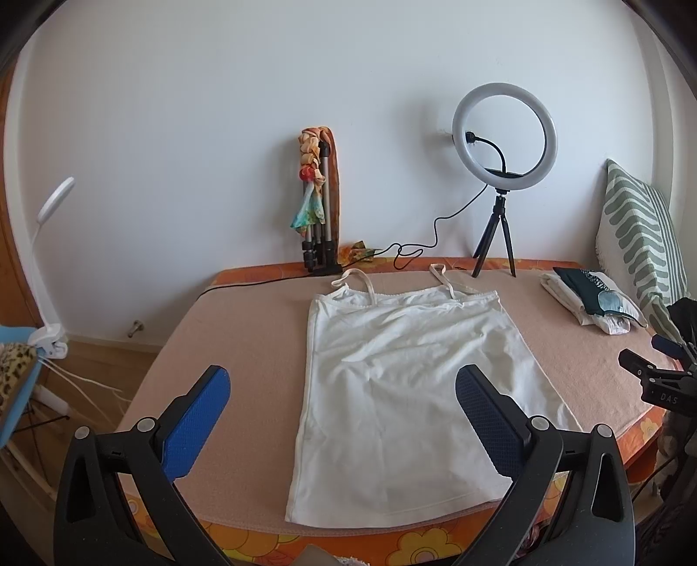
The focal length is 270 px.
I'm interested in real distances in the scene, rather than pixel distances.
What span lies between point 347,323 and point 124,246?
2.631 ft

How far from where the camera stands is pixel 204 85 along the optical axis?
46.6 cm

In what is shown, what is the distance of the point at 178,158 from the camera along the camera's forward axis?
0.558m

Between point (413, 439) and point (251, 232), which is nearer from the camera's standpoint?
point (413, 439)

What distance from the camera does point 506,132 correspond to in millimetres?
526

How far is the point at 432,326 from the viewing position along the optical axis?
43.6 centimetres

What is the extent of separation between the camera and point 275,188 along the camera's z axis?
0.616m

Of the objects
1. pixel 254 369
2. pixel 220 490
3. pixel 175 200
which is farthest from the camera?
pixel 175 200

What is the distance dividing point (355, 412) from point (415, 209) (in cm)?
52.2

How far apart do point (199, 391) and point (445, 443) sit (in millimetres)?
272

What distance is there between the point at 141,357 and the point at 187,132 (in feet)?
2.857

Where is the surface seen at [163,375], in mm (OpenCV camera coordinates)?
(-291, 142, 344)

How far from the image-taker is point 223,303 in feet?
1.752

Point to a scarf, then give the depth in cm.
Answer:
(318, 209), 57.2 cm

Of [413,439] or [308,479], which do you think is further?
[413,439]

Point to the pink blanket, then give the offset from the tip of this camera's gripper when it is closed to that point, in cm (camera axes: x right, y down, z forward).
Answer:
(248,348), offset (-15.6, 6.6, 28.6)

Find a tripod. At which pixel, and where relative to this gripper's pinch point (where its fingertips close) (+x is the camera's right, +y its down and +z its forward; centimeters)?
(499, 210), offset (38.0, -22.3, 42.3)

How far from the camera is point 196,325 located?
1.519 feet

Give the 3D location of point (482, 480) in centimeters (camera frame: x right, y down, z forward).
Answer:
(14.7, 20.4, 19.9)

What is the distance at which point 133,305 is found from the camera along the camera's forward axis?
778 mm
